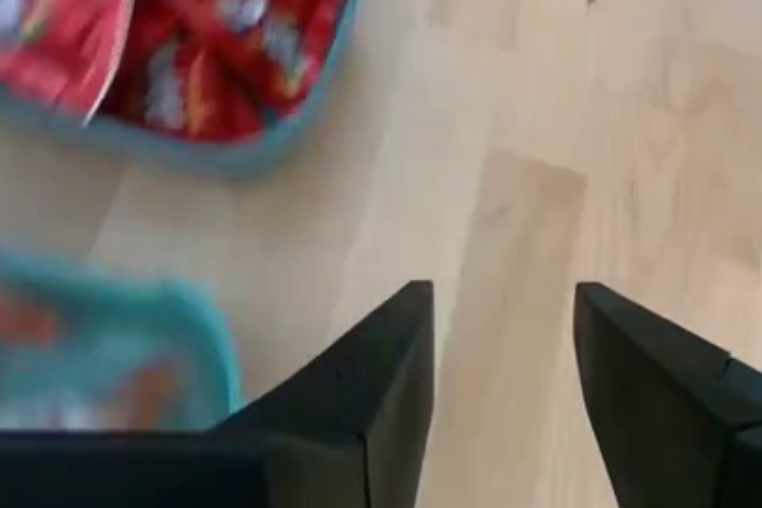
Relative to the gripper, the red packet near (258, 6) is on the left.
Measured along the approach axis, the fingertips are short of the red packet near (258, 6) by 13.9 centimetres.
